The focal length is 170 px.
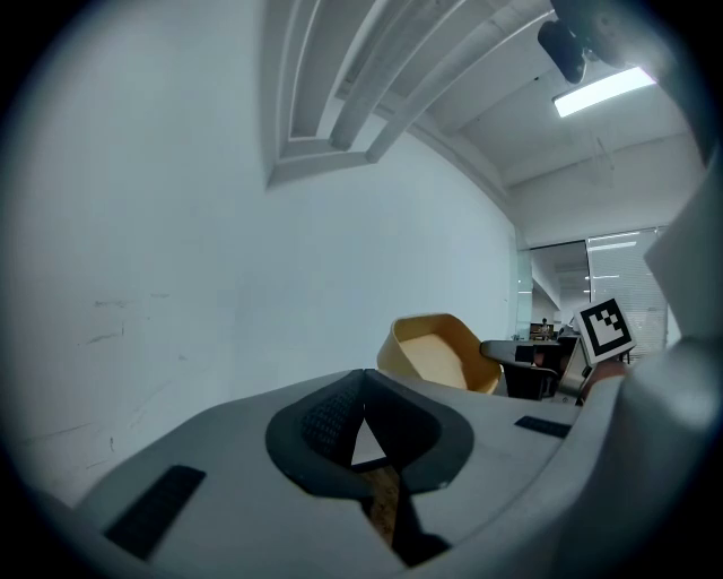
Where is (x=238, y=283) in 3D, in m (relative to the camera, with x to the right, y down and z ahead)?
(-0.220, -0.009, 0.262)

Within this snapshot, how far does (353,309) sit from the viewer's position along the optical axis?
42.2 cm

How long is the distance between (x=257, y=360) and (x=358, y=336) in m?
0.265

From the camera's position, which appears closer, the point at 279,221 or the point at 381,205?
the point at 279,221

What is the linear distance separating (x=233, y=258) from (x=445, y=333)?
368 millimetres

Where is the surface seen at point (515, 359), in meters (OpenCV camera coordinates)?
(0.186, 0.086, 0.159)

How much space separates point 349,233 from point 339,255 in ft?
0.163

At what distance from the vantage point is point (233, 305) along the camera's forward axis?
0.267m

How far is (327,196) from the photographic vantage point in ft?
0.961

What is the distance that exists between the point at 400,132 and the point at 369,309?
445 mm

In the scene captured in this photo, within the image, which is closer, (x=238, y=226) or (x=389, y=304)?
(x=238, y=226)

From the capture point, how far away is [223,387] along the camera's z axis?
29.5cm

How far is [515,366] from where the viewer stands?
0.160 m

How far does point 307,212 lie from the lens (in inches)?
11.23

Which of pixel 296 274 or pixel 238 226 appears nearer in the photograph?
pixel 238 226

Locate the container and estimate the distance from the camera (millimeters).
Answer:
[436, 352], 226 millimeters

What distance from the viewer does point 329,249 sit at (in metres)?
0.334

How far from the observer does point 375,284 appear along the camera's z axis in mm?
435
